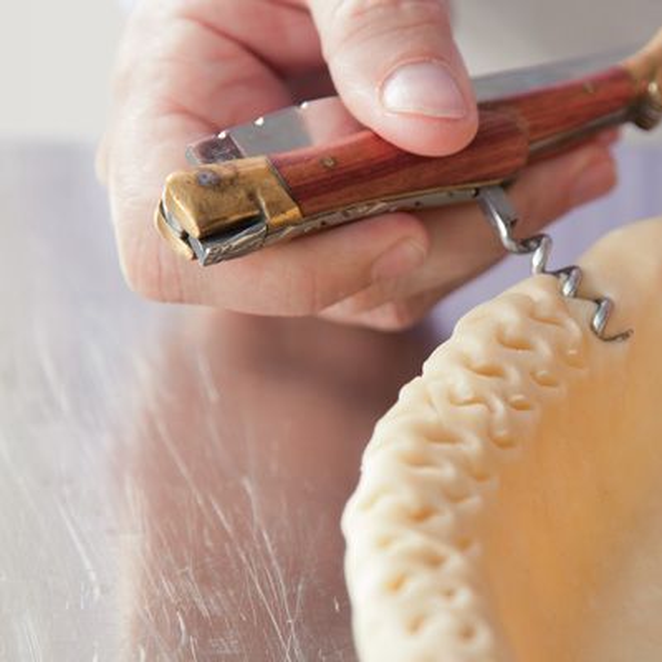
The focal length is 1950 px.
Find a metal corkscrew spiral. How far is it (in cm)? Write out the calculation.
Position in the image: (542, 259)
Endpoints: (480, 189), (624, 340)
Span in pixels = √((624 − 480)² + (340 − 189)²) = 209 px
Actual span ≈ 4.4 cm
Depth = focal length × actual span / span in pixels = 1950 × 4.4 / 209 = 41.1 cm
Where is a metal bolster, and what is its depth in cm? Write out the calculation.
Position in the image: (224, 209)
Endpoints: (156, 224), (288, 196)
Span in pixels = √((288 − 156)² + (224 − 196)²) = 135 px
Actual span ≈ 2.6 cm
Depth = focal length × actual span / span in pixels = 1950 × 2.6 / 135 = 37.6 cm
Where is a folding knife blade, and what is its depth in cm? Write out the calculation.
Position in the image: (330, 110)
Endpoints: (187, 153), (634, 47)
Span in pixels = √((634 − 187)² + (153 − 47)²) = 459 px
Actual span ≈ 9.4 cm
Depth = focal length × actual span / span in pixels = 1950 × 9.4 / 459 = 39.9 cm
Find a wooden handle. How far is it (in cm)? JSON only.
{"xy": [399, 174], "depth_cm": 40.1}
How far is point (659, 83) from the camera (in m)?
0.47
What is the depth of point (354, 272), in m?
0.43
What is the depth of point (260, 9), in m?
0.50
